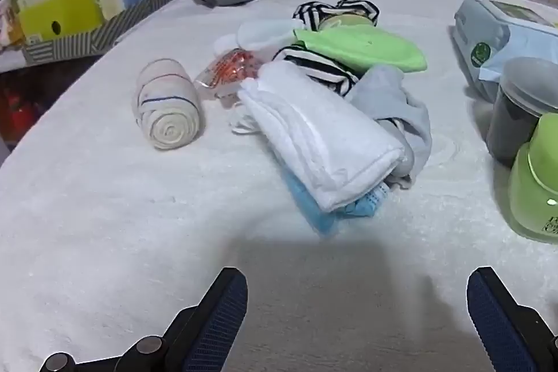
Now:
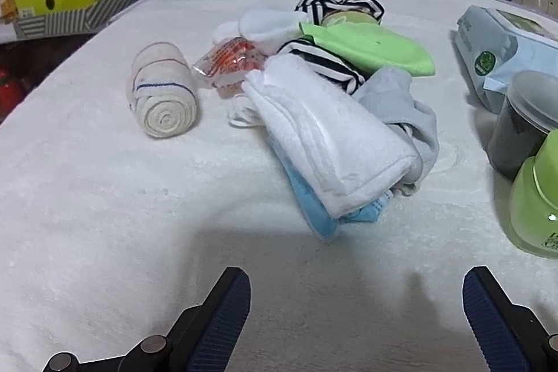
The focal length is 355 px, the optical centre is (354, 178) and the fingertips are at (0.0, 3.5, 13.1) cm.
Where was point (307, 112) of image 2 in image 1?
[298, 113]
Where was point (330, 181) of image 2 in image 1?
[320, 177]
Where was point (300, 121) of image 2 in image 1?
[291, 123]
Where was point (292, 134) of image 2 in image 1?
[284, 136]
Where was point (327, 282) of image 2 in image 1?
[324, 277]
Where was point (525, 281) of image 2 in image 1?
[526, 267]
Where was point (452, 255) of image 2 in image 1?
[451, 245]
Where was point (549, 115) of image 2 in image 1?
[542, 99]
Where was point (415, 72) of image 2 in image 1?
[406, 68]
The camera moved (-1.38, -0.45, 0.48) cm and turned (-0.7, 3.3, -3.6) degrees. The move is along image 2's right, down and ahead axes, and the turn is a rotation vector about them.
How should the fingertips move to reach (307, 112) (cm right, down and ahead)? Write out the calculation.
In image 1: (298, 113)
Lens distortion: small
With the camera's turn undone = (298, 113) rotated by (0.7, -3.3, 3.6) degrees = (281, 104)
Parallax in x = 281 − 307 = -26 px
Pixels from centre = 281 − 354 = -73 px
Depth = (focal length × move right − pixels from centre × move ahead) ÷ parallax = (355 × (-1.38) − (-73) × 0.48) ÷ (-26) = (-489.9 − (-35.04)) ÷ (-26) = -454.86 ÷ (-26) = 17.5 cm
Right of the camera = (x − centre x) × depth ÷ focal length = (307 − 354) × 17.5 ÷ 355 = -2.3 cm
Down from the camera = (y − centre y) × depth ÷ focal length = (112 − 178) × 17.5 ÷ 355 = -3.3 cm
From the fingertips = (right, down, depth) − fingertips = (-2.3, -3.3, 17.5) − (0.0, 3.5, 13.1) = (-2.3, -6.8, 4.4) cm
Between the fingers? no
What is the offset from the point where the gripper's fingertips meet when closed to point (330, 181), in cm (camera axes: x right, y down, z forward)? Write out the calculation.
In image 1: (320, 177)
Lens distortion: small
With the camera's turn undone = (320, 177) rotated by (0.7, -3.3, 3.6) degrees = (300, 170)
Parallax in x = 300 − 330 = -30 px
Pixels from centre = 300 − 354 = -54 px
Depth = (focal length × move right − pixels from centre × move ahead) ÷ parallax = (355 × (-1.38) − (-54) × 0.48) ÷ (-30) = (-489.9 − (-25.92)) ÷ (-30) = -463.98 ÷ (-30) = 15.5 cm
Right of the camera = (x − centre x) × depth ÷ focal length = (330 − 354) × 15.5 ÷ 355 = -1.0 cm
Down from the camera = (y − centre y) × depth ÷ focal length = (181 − 178) × 15.5 ÷ 355 = 0.1 cm
From the fingertips = (right, down, depth) − fingertips = (-1.0, 0.1, 15.5) − (0.0, 3.5, 13.1) = (-1.0, -3.4, 2.4) cm
Between the fingers? no
